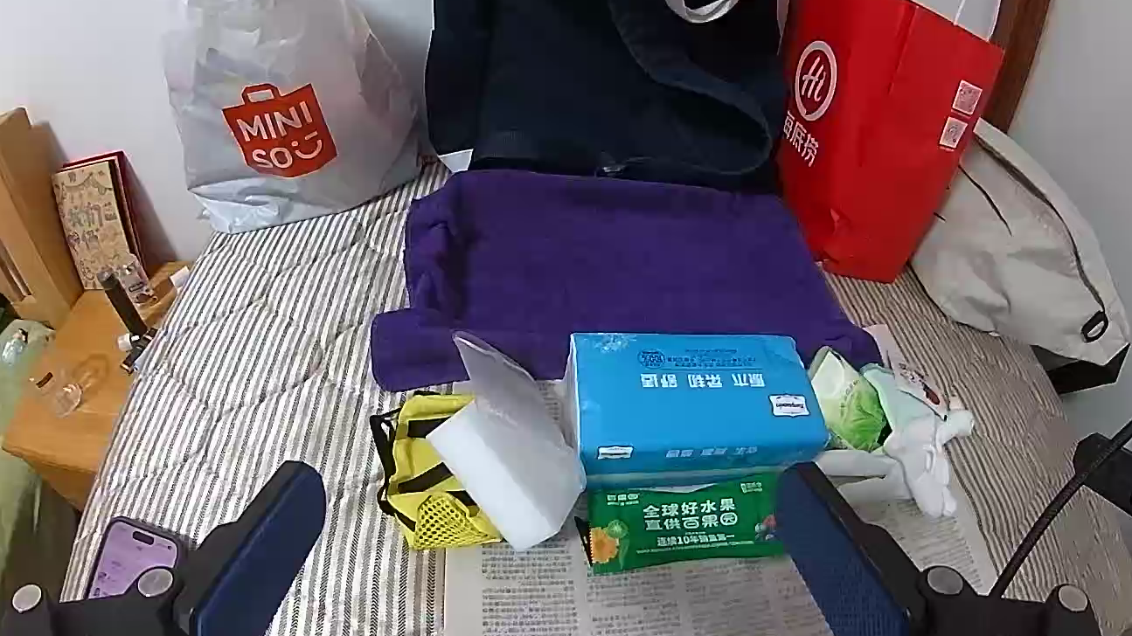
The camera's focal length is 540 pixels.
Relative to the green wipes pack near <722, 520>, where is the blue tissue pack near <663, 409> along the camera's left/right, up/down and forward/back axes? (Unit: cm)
4.0 cm to the left, 7.2 cm up, 0.2 cm back
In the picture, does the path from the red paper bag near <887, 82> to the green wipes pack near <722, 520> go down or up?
Down
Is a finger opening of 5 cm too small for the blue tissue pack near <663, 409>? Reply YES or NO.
YES
